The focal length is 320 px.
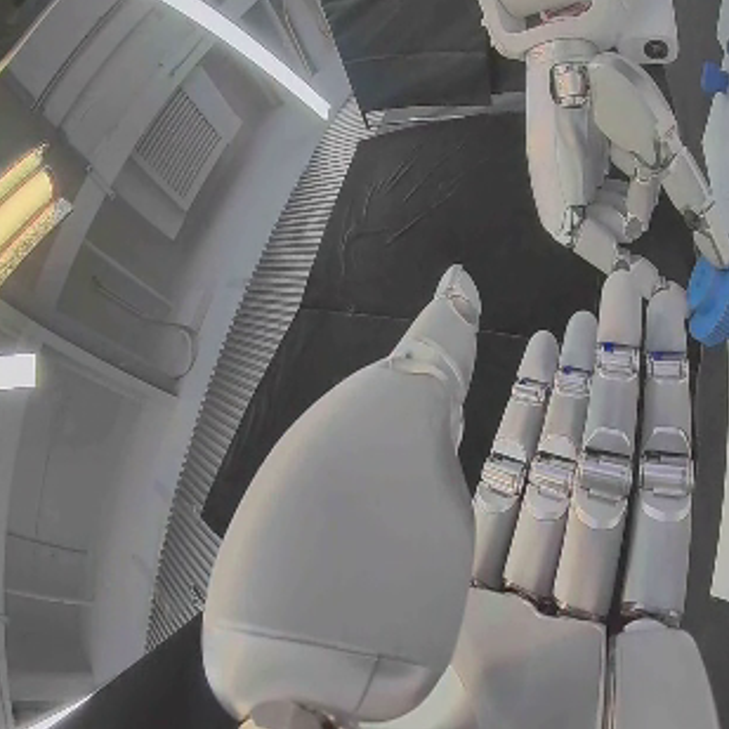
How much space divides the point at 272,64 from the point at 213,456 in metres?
1.744

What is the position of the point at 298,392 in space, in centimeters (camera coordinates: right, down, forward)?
(-22.5, 7.3, 108.8)

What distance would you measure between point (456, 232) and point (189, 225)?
205.3 centimetres

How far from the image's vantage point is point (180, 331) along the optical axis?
1.969m

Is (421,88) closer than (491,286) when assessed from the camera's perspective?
No

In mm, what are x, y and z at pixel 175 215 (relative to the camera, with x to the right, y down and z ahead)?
(-1379, -853, 2090)

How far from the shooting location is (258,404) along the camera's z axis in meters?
1.188

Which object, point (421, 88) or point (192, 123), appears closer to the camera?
point (421, 88)

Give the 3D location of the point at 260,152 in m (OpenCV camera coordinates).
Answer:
(-0.799, -1.234, 2.177)

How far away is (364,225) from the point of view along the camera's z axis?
1177mm

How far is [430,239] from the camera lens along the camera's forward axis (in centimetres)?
98.5

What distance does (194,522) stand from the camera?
1.335 metres

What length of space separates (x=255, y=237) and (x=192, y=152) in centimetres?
88.9

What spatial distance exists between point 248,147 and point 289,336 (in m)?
1.688

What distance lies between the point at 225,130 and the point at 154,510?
2075mm

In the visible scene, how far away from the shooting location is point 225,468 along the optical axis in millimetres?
1185

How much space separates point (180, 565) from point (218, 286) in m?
1.262

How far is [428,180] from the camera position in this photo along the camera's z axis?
1.084m

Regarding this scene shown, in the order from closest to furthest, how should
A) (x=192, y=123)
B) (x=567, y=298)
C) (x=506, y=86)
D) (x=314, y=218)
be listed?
1. (x=567, y=298)
2. (x=506, y=86)
3. (x=314, y=218)
4. (x=192, y=123)

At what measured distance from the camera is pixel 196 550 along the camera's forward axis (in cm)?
126.7

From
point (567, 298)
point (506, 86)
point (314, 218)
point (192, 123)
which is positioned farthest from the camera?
point (192, 123)

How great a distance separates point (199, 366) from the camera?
69.55 inches

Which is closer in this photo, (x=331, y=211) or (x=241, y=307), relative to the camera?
(x=331, y=211)
